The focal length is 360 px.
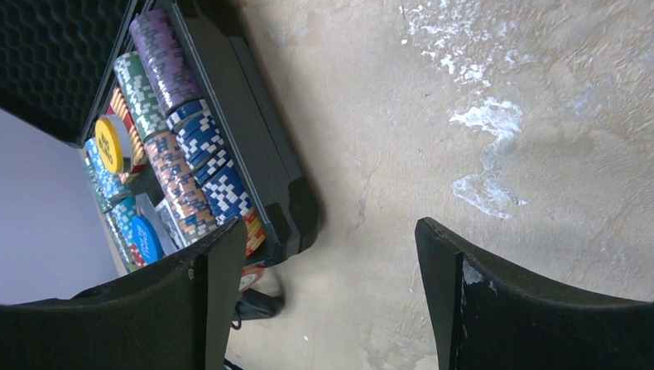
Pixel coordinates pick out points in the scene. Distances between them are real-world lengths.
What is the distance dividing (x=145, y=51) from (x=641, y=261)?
30.1 cm

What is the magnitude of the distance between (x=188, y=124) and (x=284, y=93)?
70mm

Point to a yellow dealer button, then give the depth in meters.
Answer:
[108, 145], 0.323 meters

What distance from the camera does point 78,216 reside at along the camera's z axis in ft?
2.38

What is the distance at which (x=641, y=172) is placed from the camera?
0.453 ft

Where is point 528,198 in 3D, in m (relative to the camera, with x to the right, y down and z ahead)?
(0.097, 0.006, 0.169)

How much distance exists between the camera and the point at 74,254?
721mm

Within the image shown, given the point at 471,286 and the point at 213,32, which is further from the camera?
the point at 213,32

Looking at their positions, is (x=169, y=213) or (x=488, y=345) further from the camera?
(x=169, y=213)

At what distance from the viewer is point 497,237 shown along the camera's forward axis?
185mm

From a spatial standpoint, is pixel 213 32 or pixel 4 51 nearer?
pixel 213 32

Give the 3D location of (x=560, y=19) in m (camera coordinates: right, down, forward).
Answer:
(0.095, -0.067, 0.143)

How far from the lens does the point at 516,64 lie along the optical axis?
15.8cm

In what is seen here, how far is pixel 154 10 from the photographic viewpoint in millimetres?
249

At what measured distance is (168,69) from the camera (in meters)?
0.24

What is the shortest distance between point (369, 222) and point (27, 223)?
72.5 centimetres

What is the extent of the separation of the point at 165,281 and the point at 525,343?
0.245ft

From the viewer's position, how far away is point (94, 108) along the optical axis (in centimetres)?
38.6
